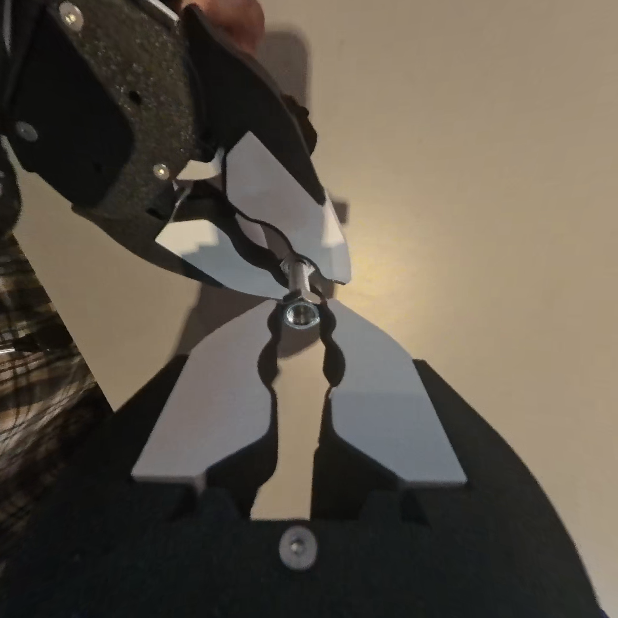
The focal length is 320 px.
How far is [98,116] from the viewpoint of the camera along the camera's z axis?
0.107m

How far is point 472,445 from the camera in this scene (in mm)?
69

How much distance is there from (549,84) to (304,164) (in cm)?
20.4

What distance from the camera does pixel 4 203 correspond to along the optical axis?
6.3 centimetres

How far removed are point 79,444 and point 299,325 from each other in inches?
18.25

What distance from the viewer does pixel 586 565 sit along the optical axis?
13.66 inches

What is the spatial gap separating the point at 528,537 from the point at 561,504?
385 millimetres

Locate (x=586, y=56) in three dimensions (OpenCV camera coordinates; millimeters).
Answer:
(173, -157, 216)

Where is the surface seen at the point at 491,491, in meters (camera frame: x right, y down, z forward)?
(0.035, 0.035, 0.060)

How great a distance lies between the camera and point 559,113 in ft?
0.739

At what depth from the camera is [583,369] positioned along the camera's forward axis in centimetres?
27.8

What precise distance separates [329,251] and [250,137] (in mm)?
59

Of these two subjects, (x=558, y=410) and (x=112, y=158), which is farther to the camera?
(x=558, y=410)

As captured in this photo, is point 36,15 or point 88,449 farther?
point 36,15

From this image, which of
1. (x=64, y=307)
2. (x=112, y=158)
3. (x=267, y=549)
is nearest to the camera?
(x=267, y=549)

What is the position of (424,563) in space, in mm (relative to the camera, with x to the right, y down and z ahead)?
(17, 38, 46)

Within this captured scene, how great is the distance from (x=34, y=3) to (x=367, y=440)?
0.141 meters

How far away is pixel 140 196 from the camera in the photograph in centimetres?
12.6

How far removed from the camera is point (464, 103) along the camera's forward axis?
0.226m

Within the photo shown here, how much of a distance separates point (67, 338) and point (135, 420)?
338 mm

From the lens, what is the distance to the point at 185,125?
0.361 feet

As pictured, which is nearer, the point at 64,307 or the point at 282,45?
the point at 282,45

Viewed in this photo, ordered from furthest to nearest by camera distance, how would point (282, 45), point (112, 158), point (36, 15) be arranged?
point (282, 45), point (112, 158), point (36, 15)
